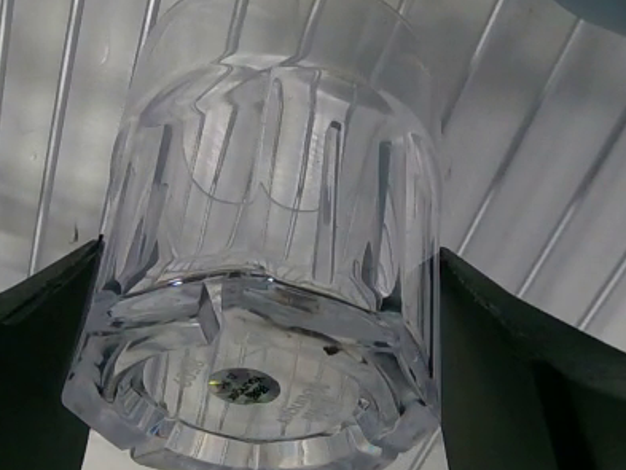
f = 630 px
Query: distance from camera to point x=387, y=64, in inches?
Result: 5.3 in
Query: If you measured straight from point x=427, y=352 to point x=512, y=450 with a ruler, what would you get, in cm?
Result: 2.8 cm
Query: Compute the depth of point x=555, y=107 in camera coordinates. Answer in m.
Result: 0.222 m
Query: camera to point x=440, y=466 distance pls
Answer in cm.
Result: 31.4 cm
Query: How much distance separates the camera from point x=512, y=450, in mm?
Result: 91 mm
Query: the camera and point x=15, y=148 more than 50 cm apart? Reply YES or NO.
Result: NO
